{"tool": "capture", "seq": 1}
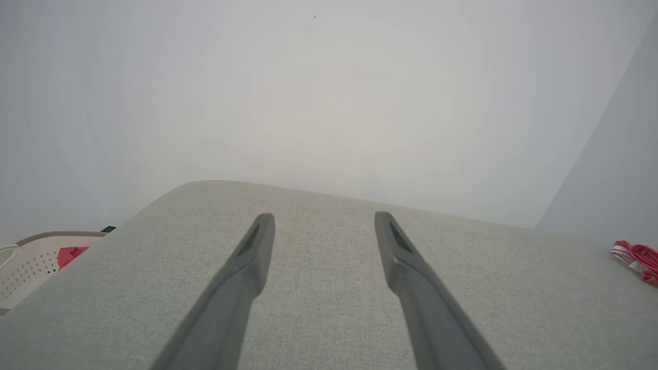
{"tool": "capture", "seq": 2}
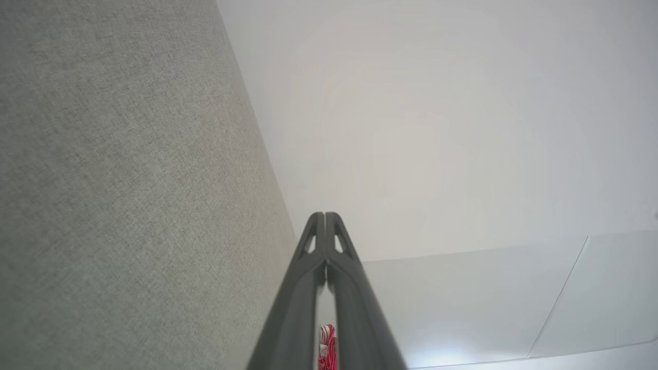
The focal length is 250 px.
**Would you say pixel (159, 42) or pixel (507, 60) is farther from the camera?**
pixel (507, 60)

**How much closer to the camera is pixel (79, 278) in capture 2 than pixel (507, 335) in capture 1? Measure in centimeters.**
11.9 cm

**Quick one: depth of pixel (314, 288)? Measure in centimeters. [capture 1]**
27.6 cm

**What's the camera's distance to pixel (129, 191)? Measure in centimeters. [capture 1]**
70.8 cm

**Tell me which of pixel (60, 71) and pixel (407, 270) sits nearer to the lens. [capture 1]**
pixel (407, 270)

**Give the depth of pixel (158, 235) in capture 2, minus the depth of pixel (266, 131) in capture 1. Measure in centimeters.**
-44.6 cm

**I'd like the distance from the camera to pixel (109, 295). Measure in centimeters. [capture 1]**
24.2 cm

